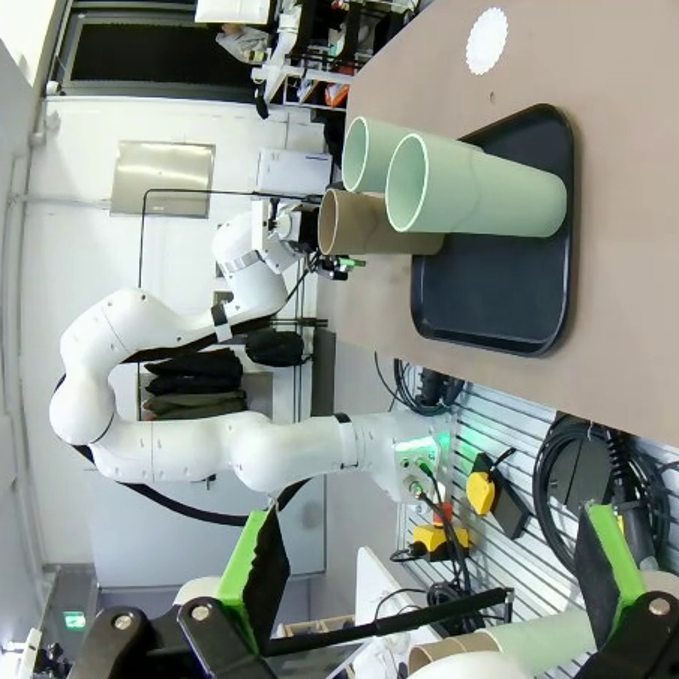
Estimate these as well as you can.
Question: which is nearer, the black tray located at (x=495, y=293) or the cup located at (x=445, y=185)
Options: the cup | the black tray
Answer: the cup

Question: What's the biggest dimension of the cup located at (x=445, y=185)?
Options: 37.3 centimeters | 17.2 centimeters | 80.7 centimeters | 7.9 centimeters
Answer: 17.2 centimeters

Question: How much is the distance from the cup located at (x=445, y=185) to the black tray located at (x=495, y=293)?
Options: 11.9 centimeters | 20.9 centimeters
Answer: 20.9 centimeters

